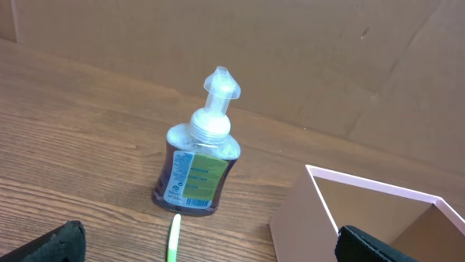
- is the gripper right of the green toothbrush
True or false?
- true
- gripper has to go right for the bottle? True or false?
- false
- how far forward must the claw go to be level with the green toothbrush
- For the fingertips to be even with the green toothbrush, the arm must advance 5.7 inches.
